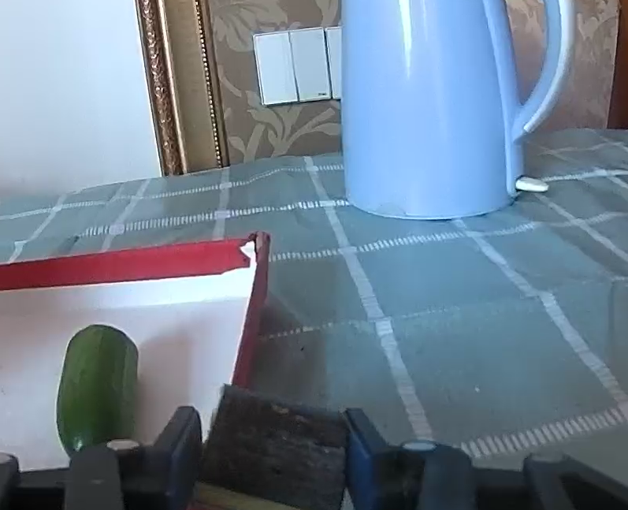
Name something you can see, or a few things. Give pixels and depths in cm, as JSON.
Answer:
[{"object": "cucumber", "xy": [97, 385], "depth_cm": 21.2}, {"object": "yellow underside", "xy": [254, 506], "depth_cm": 11.5}, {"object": "blue kettle", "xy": [434, 70], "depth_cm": 41.2}]

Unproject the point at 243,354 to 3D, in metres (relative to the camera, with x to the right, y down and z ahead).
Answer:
(-0.028, 0.040, 0.231)

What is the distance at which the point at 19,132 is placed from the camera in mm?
750

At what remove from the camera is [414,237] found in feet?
1.34

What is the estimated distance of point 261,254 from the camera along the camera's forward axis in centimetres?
30.5

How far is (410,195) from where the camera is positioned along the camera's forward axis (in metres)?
0.44

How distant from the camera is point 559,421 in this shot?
0.701 ft

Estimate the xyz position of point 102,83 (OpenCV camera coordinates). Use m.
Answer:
(-0.287, -0.239, 0.745)

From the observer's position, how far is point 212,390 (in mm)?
249

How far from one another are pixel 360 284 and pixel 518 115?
197mm

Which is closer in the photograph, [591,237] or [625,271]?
[625,271]

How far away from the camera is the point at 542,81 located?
401 millimetres

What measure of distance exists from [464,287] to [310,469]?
0.23 m

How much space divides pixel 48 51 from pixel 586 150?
69.5cm

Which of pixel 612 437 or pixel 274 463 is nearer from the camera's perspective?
pixel 274 463

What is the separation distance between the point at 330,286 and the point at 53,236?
0.901 feet

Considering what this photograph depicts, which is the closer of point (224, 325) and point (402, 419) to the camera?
point (402, 419)

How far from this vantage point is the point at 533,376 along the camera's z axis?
0.24m
